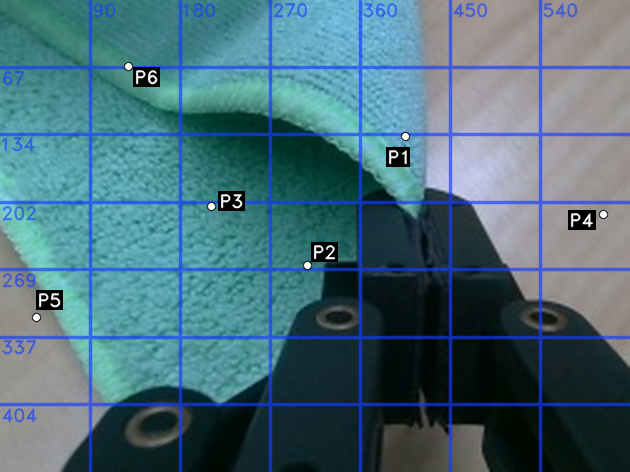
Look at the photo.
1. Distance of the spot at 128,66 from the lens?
14.0 cm.
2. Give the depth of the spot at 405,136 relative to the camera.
10.9 cm.
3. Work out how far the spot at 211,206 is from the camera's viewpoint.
11.9 cm.
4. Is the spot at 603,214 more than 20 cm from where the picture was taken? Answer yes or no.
No.
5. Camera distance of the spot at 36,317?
11.5 cm.
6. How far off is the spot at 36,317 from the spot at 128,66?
6.4 cm.
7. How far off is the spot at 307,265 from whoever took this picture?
11.3 cm.
